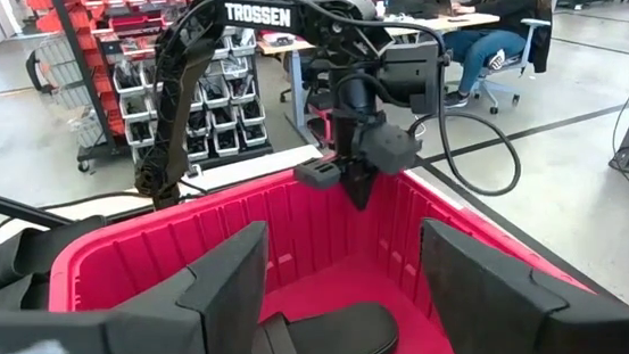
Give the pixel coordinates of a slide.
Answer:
(329,336)

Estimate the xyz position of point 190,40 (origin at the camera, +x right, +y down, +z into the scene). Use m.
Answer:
(-0.166, -0.182, 0.484)

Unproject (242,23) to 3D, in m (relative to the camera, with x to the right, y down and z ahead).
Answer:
(-0.088, -0.189, 0.446)

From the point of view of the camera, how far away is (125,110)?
7.854ft

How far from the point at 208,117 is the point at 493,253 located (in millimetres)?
2625

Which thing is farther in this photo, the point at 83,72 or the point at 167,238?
the point at 83,72

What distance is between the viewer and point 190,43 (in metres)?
0.486

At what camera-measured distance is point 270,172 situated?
0.862 metres

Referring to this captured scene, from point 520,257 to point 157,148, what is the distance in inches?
22.00

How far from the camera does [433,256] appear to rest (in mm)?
95

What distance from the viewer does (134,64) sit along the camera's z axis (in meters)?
2.306

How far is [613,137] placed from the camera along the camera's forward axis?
2831mm

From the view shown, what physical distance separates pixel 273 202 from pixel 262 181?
0.105 feet

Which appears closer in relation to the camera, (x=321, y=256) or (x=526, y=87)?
(x=321, y=256)

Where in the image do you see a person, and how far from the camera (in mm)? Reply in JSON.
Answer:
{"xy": [504, 16], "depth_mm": 3006}

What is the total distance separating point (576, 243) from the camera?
1930 mm

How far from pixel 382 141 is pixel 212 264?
38.5cm

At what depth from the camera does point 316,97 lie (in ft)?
10.184

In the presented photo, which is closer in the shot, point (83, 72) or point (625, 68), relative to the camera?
point (83, 72)
